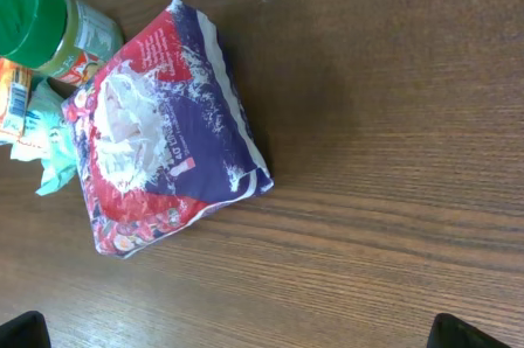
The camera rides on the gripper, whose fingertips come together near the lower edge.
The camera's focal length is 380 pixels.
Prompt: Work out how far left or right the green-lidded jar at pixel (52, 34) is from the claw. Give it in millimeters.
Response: 134 left

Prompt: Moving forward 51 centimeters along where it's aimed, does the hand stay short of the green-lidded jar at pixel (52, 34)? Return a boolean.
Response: false

